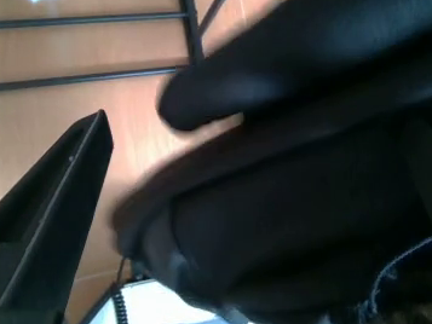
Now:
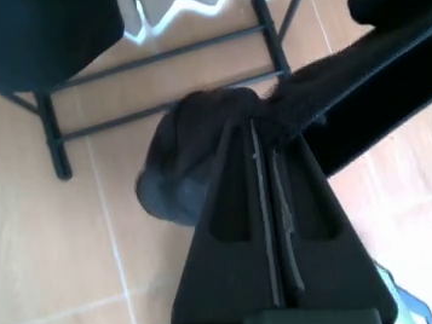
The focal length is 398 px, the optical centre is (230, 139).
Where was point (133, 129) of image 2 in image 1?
[10, 102]
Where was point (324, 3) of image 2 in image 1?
[253, 7]
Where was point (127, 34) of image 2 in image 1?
out of view
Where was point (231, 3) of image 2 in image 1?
out of view
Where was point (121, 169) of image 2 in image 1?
out of view
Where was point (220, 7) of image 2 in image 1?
out of view
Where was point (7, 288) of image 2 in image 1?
out of view
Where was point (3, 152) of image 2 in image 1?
out of view
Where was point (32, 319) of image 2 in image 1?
out of view
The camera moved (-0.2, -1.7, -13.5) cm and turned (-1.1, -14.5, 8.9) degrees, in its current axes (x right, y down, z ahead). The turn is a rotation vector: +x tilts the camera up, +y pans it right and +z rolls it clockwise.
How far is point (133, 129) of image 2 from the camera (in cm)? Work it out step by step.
Same point in image 1: (10, 102)
Lens distortion: small
Corrected for the turn = (10, 102) rotated by (1.1, 14.5, -8.9) degrees = (124, 122)
Disparity in x = 124 - 133 = -9 px, too small to triangulate
Depth by eye ~ 127.2 cm
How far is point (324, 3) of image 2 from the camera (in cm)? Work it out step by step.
Same point in image 1: (253, 7)
Lens distortion: small
Corrected for the turn = (253, 7) rotated by (1.1, 14.5, -8.9) degrees = (335, -17)
Disparity in y = -17 - 3 = -20 px
Pixels from centre = -17 - 139 = -156 px
Depth = (focal length * move down - pixels from centre * move ahead) / disparity = (398 * (-1.7) - (-156) * (-13.5)) / (-20) = (-676.6 - 2106) / (-20) = -2782.6 / (-20) = 139.1 cm
